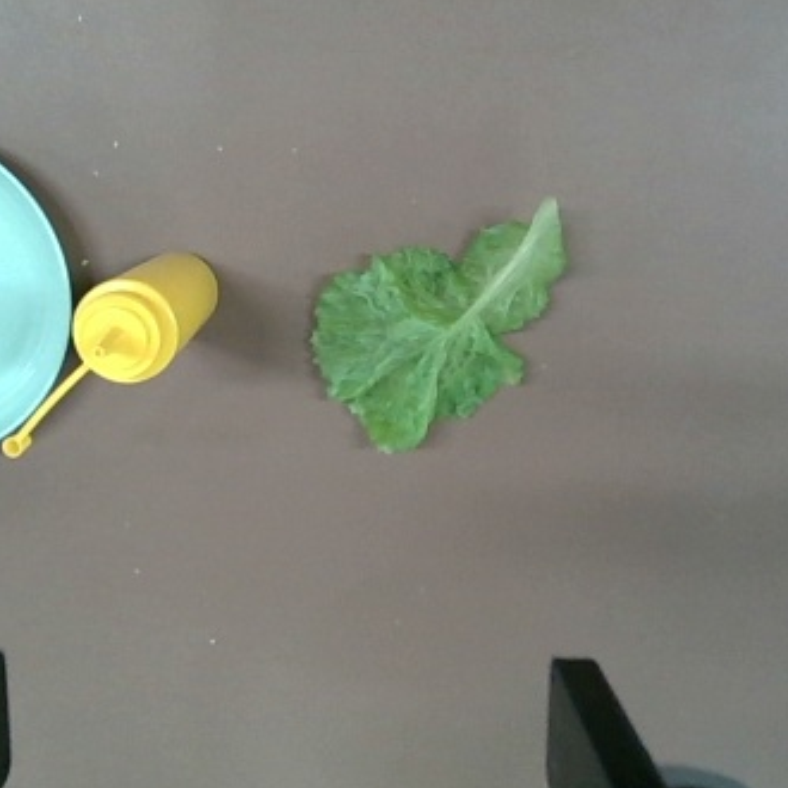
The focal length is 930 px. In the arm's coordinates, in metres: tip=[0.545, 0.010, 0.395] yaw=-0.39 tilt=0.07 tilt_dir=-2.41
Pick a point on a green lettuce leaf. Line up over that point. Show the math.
Green lettuce leaf: at (407, 349)
Spot straight below the gripper: (342, 329)
Error right in the image ~ 0.038 m
Error up in the image ~ -0.011 m
Image right, in the arm's axes = (cos(yaw), sin(yaw)) = (cos(-0.39), sin(-0.39)) = (0.925, -0.380)
Image up, in the arm's axes = (-sin(yaw), cos(yaw)) = (0.380, 0.925)
Move = error right * image right + error up * image up = 0.038 * (0.925, -0.380) + (-0.011) * (0.380, 0.925) = (0.031, -0.025) m
New position = tip + move = (0.545, 0.010) + (0.031, -0.025) = (0.576, -0.015) m
Distance to move = sqrt(0.031**2 + (-0.025)**2) = 0.040 m
Already lined up (within 0.02 m)? 0.040 >= 0.02, so no
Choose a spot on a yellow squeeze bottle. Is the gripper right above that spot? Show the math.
Yellow squeeze bottle: at (132, 325)
Spot straight below the gripper: (342, 329)
Error right in the image ~ -0.087 m
Error up in the image ~ 0.026 m
Image right, in the arm's axes = (cos(yaw), sin(yaw)) = (cos(-0.39), sin(-0.39)) = (0.925, -0.380)
Image up, in the arm's axes = (-sin(yaw), cos(yaw)) = (0.380, 0.925)
Move = error right * image right + error up * image up = -0.087 * (0.925, -0.380) + 0.026 * (0.380, 0.925) = (-0.071, 0.057) m
New position = tip + move = (0.545, 0.010) + (-0.071, 0.057) = (0.474, 0.067) m
Distance to move = sqrt((-0.071)**2 + 0.057**2) = 0.091 m
Lined up (within 0.02 m)? 0.091 >= 0.02, so no
